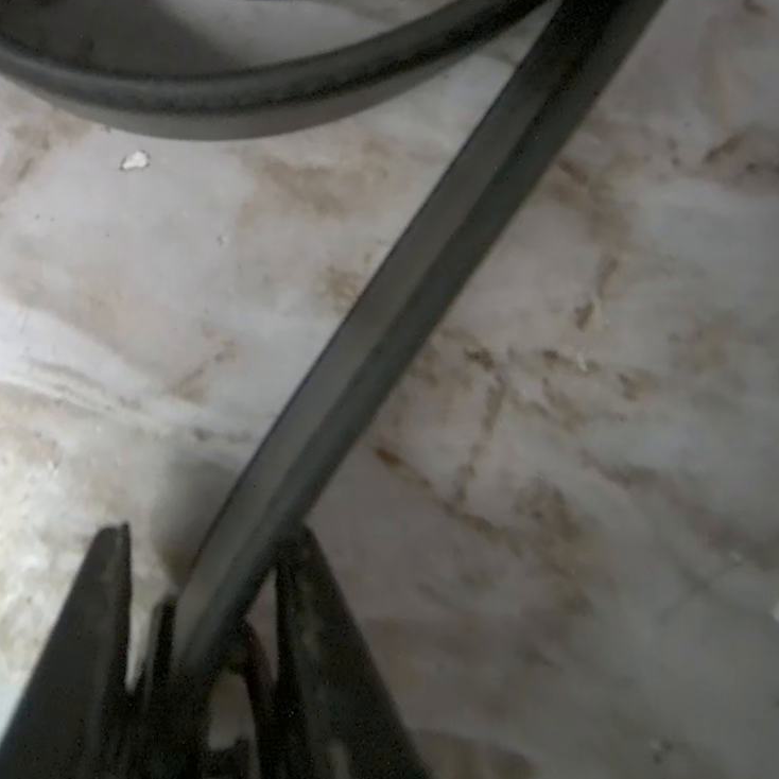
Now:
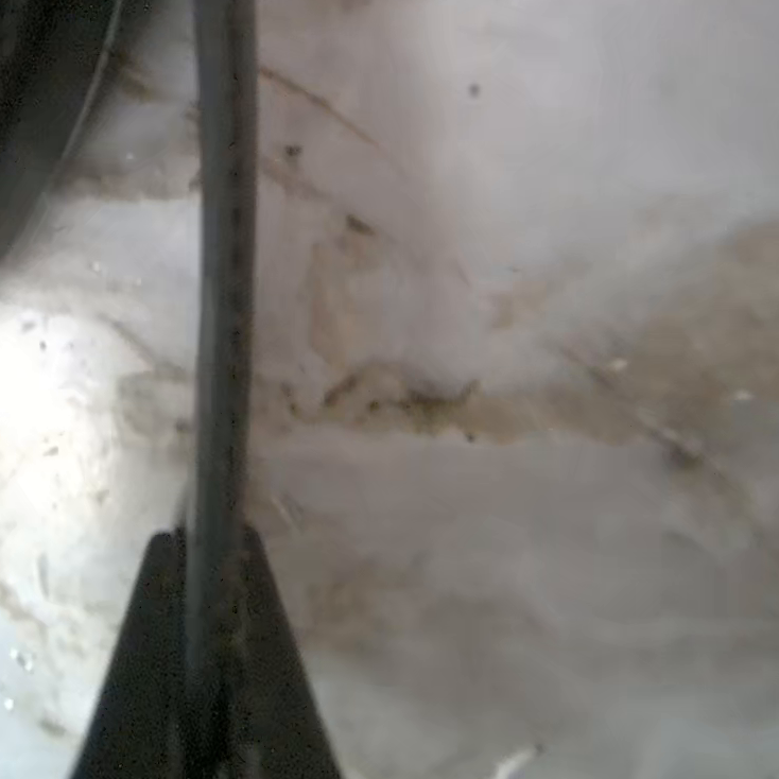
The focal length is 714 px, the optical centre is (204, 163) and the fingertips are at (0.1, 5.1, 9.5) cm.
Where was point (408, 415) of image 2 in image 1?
out of view
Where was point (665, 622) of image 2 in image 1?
out of view
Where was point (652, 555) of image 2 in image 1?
out of view
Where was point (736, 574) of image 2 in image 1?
out of view
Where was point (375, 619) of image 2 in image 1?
[731, 372]
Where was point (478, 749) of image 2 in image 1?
out of view
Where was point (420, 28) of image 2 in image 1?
out of view
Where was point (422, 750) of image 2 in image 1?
[765, 513]
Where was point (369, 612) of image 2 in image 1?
[726, 365]
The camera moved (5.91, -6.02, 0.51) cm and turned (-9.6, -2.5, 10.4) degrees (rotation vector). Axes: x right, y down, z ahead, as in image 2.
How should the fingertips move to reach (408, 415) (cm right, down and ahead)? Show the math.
Match in image 1: out of view, so can't triangulate
Depth ~ 9.2 cm
Right of the camera ~ 2.6 cm
Down from the camera ~ 3.0 cm
Offset = (right, down, depth) - fingertips = (2.6, 3.0, 9.2) - (0.1, 5.1, 9.5) = (2.5, -2.1, -0.3) cm
Is that point where the fingertips would close? no
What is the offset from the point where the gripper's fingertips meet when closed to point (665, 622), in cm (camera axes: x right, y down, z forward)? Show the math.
Match in image 1: out of view, so can't triangulate
Depth ~ 9.0 cm
Right of the camera ~ 5.8 cm
Down from the camera ~ 5.4 cm
Offset = (right, down, depth) - fingertips = (5.8, 5.4, 9.0) - (0.1, 5.1, 9.5) = (5.7, 0.3, -0.5) cm
Is that point where the fingertips would close? no
